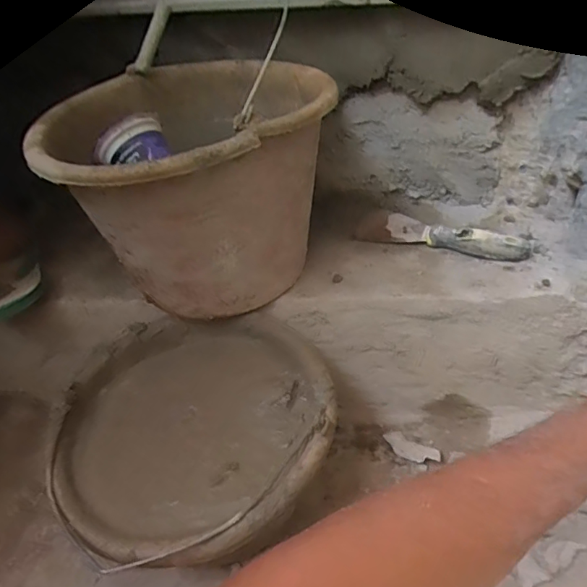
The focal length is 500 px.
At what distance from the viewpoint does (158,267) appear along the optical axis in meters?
0.47

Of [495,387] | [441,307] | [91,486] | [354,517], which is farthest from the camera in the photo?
[495,387]

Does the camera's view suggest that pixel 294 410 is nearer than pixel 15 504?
Yes

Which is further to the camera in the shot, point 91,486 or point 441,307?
point 441,307

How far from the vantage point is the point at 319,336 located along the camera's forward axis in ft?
1.82

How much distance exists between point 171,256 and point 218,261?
0.04 metres

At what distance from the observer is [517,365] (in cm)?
54.4

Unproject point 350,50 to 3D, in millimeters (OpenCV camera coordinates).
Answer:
(61, -259, 537)

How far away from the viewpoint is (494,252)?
0.53 m

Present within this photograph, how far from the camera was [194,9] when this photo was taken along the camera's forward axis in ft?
1.81

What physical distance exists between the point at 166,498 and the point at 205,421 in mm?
82

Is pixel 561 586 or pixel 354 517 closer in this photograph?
pixel 354 517

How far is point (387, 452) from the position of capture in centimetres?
58.0

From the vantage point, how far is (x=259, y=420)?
456mm

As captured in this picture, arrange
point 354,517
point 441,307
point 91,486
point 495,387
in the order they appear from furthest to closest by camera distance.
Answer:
1. point 495,387
2. point 441,307
3. point 91,486
4. point 354,517

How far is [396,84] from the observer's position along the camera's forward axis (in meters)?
0.54

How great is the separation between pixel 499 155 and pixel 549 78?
8.9 centimetres

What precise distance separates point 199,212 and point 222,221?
0.078 feet

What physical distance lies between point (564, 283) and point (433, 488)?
301 mm

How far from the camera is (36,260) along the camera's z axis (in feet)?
2.00

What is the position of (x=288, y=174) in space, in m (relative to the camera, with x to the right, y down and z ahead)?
(-0.005, -0.107, 0.449)

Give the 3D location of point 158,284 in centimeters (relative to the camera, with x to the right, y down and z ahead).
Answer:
(-13.5, -0.9, 49.9)

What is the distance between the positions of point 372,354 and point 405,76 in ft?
0.99
